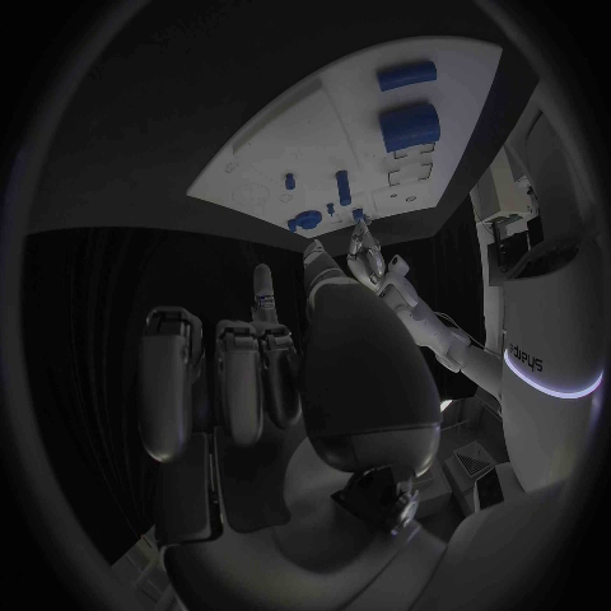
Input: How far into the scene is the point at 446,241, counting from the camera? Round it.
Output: 106 cm.
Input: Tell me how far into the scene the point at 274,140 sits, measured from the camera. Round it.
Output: 14 cm.
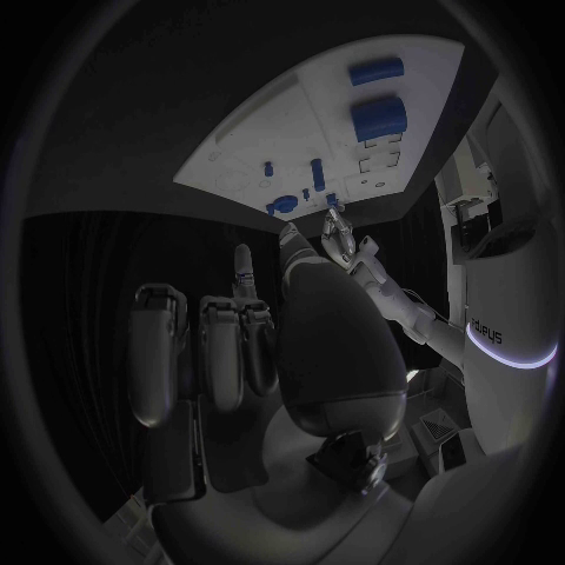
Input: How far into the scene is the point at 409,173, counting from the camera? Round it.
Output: 24 cm.
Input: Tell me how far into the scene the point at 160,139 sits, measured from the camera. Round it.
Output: 13 cm.
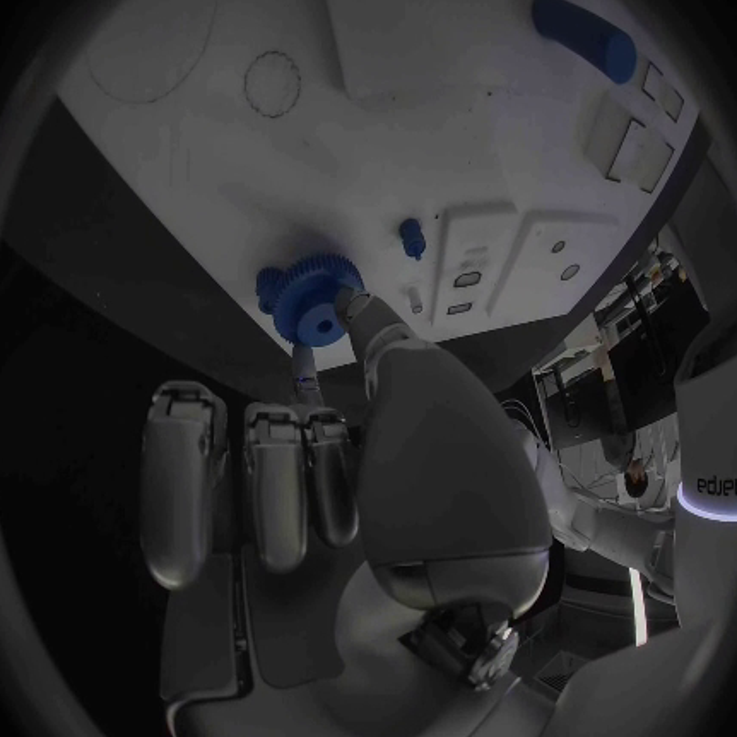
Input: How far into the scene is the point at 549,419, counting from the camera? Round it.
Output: 141 cm.
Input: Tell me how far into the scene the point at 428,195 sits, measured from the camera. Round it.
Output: 12 cm.
